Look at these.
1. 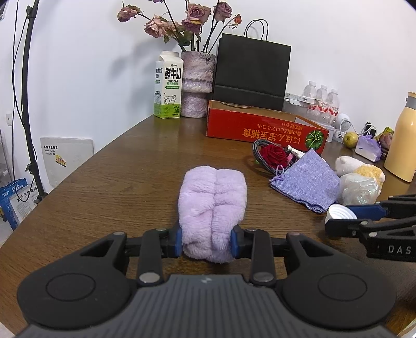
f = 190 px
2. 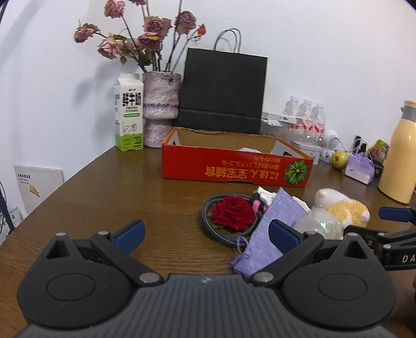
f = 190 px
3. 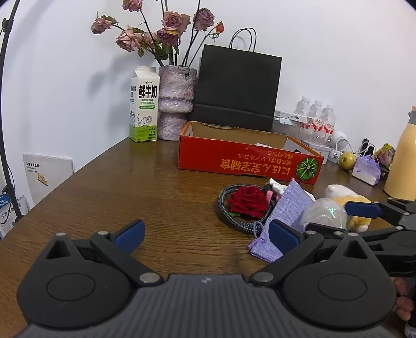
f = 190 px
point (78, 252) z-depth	7cm
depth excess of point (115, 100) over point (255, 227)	43cm
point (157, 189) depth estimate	31cm
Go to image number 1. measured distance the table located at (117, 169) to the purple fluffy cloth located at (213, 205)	20cm
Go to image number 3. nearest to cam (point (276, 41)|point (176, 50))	point (176, 50)
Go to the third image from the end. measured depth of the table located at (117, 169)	27cm
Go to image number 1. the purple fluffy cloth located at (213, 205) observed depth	13cm
